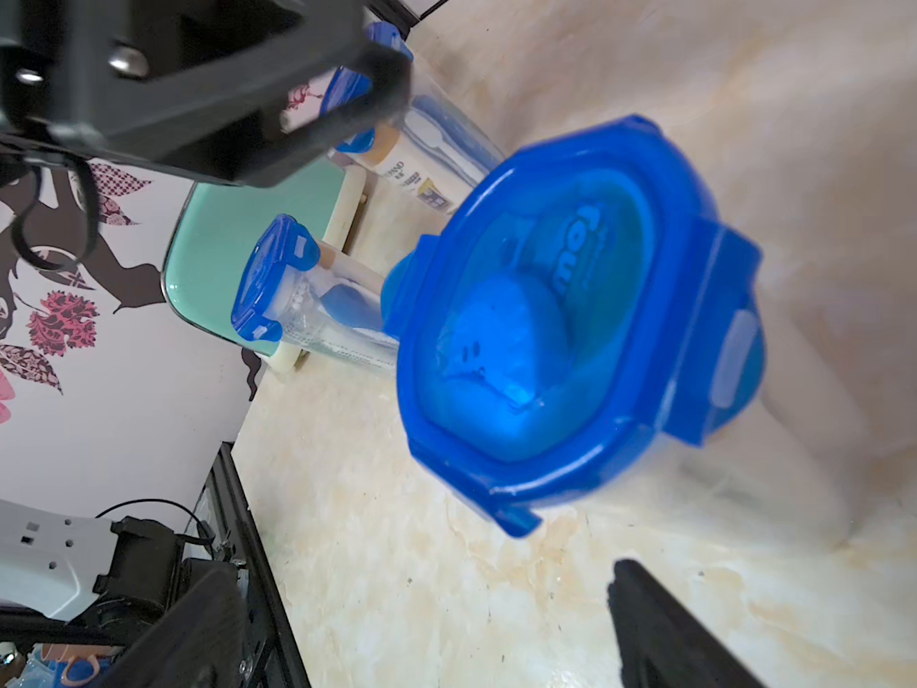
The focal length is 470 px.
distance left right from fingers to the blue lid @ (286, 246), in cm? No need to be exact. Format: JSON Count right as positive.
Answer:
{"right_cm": -10}
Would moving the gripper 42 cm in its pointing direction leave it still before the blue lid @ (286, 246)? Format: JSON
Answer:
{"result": false}
